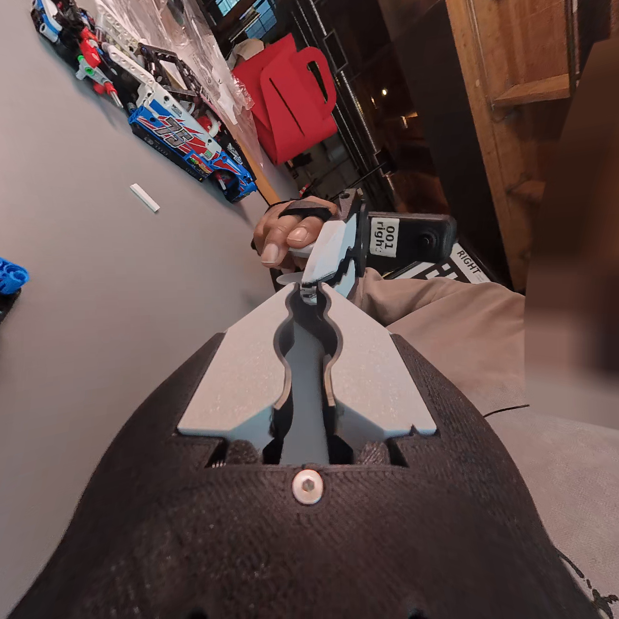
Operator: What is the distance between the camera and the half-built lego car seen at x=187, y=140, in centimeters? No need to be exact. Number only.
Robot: 31
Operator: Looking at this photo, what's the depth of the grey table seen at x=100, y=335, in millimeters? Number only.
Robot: 131
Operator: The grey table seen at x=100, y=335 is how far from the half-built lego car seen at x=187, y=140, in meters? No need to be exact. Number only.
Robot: 0.28
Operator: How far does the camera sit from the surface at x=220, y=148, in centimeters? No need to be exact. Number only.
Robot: 34
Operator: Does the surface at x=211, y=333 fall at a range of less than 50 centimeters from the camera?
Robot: yep
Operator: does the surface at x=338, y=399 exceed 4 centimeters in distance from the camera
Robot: yep
